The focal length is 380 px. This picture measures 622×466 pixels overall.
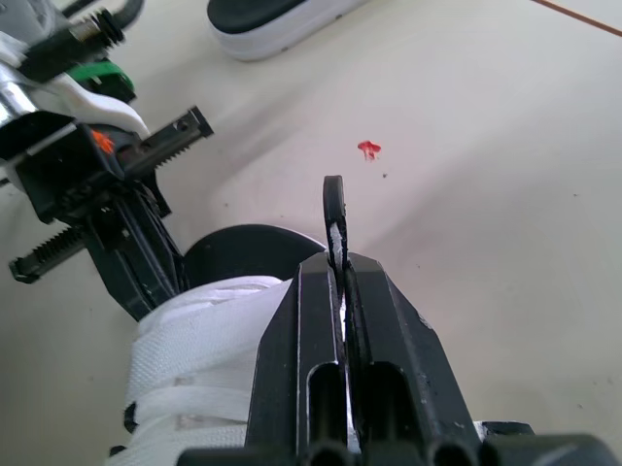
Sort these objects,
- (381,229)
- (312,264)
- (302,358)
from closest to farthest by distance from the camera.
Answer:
1. (302,358)
2. (312,264)
3. (381,229)

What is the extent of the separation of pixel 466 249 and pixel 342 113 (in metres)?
0.100

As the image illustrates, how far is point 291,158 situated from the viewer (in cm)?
20.2

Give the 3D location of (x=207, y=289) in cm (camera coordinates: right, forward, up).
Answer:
(-3.5, 12.8, -1.9)

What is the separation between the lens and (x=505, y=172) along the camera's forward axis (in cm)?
15.7

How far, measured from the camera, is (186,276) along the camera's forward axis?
0.573 ft

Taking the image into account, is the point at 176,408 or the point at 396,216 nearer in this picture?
the point at 176,408

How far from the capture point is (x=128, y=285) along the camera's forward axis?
151 millimetres

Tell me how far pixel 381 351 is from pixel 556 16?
0.679 feet

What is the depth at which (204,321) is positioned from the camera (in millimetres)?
120

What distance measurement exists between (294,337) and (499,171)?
13.1 cm

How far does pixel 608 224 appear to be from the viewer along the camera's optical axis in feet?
0.447

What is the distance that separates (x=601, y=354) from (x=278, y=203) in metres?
0.142

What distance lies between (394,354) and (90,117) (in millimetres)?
149

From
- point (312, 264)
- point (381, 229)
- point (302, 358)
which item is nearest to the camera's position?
point (302, 358)

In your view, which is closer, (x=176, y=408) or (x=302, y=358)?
(x=302, y=358)

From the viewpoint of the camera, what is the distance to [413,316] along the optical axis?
0.241 ft

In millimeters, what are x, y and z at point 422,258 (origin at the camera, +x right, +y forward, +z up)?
(44, 153, -11)

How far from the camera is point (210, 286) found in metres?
0.129

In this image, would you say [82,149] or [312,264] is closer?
[312,264]

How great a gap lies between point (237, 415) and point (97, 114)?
12.7cm

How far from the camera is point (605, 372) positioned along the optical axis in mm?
118

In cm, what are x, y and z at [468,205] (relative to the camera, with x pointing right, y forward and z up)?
(6.5, 15.6, 1.1)
